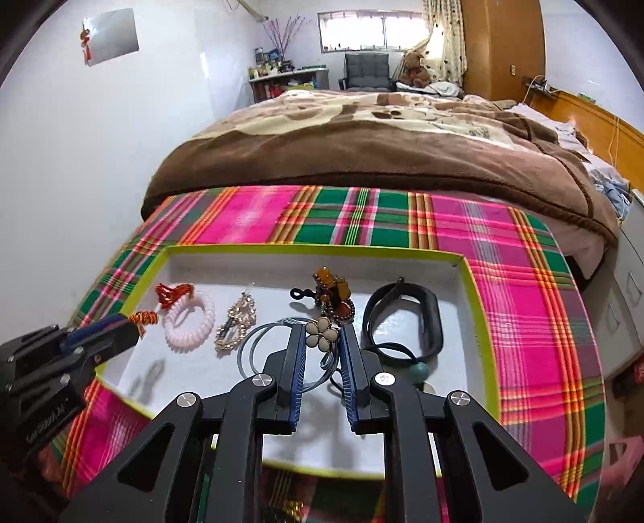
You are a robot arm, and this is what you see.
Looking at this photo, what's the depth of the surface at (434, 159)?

Depth: 52.0 cm.

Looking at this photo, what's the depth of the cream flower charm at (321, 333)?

Depth: 11.7 cm.

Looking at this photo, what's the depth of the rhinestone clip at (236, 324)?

Depth: 18.4 cm.

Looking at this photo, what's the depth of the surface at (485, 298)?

Depth: 17.5 cm.

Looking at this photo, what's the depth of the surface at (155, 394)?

Depth: 14.4 cm.

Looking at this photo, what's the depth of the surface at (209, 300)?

Depth: 19.9 cm.

